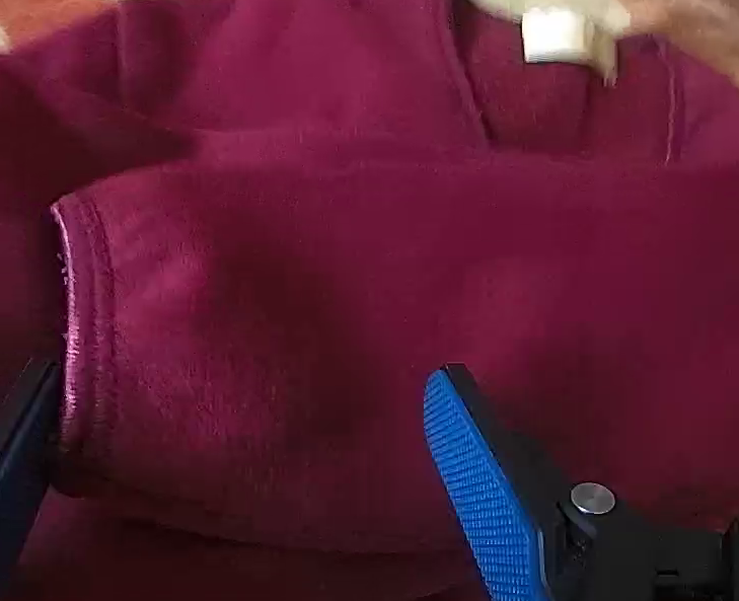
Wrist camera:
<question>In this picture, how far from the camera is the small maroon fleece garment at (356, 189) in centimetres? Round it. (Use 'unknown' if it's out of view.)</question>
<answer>about 14cm</answer>
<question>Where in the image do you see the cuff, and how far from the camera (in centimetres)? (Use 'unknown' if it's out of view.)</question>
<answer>(92, 330), 10cm</answer>
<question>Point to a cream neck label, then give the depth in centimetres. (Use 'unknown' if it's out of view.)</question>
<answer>(553, 36), 21cm</answer>
